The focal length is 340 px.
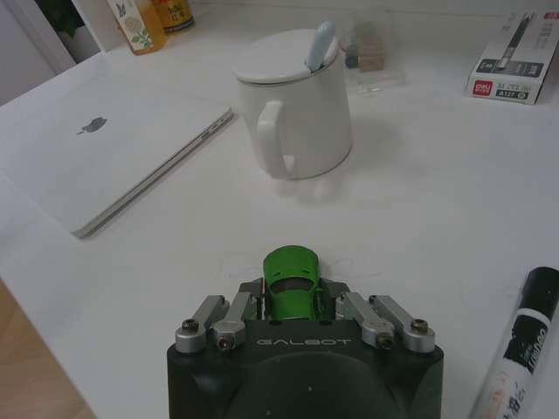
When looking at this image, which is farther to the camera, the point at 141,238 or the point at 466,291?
the point at 141,238

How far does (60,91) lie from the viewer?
1.835 ft

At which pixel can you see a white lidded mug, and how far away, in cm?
(293, 105), 24.6 cm

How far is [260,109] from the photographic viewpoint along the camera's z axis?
0.836 ft

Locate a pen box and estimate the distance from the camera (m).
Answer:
(517, 58), 0.312 m

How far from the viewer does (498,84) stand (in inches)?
11.97

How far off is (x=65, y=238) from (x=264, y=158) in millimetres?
205

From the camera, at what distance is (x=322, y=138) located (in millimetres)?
273

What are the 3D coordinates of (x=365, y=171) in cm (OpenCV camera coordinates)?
(7.6, -3.5, 28.9)

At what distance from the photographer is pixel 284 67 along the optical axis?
0.786 ft

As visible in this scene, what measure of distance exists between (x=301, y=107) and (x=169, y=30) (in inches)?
19.31

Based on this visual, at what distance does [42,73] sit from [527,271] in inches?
85.82

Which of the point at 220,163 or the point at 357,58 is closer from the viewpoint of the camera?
the point at 220,163

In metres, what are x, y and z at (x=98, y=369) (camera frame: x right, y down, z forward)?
(-0.115, 0.102, 0.220)

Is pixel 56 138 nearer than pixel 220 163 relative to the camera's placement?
No

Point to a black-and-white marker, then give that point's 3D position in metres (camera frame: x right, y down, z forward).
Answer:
(523,341), at (0.123, 0.064, 0.168)

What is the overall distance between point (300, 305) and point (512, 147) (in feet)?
0.73

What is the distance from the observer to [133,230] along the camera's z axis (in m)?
0.30

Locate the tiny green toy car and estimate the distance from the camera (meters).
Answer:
[293,283], 0.202 meters

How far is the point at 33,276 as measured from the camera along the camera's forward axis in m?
0.29

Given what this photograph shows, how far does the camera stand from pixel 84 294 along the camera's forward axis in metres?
0.26
